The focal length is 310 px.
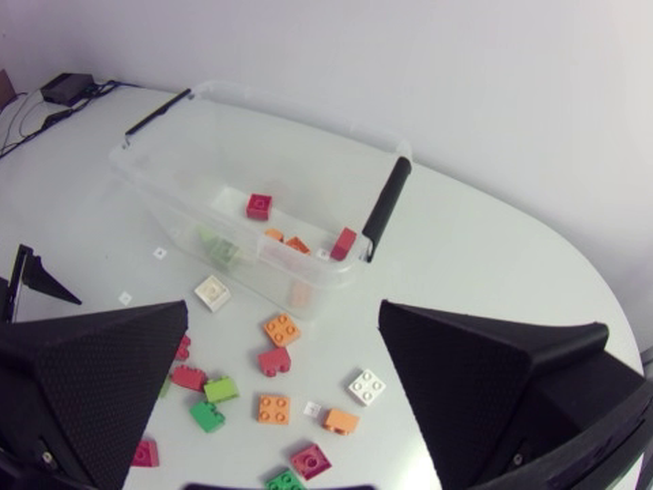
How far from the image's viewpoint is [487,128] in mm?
462

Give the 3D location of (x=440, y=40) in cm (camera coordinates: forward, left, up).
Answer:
(38.1, -18.8, 31.1)

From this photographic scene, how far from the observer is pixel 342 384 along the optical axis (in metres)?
0.331

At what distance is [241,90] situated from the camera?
34.2cm

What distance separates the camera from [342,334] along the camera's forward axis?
1.201 feet

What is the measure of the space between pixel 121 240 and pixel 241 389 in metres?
0.291

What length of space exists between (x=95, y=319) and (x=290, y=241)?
1.146 feet

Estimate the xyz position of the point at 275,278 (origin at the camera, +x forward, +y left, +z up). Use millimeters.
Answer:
(293, 48, -32)

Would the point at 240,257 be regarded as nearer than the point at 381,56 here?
Yes

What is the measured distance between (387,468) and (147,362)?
0.326m

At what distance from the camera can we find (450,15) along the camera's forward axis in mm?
341

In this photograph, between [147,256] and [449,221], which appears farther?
[449,221]

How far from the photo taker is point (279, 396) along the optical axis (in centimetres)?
31.5

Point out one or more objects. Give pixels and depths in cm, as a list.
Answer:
- container (271, 112): 34.8 cm

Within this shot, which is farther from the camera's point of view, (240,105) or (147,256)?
(147,256)

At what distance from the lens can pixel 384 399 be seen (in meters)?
0.325

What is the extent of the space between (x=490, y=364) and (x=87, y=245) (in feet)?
1.734

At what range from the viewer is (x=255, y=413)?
301 mm
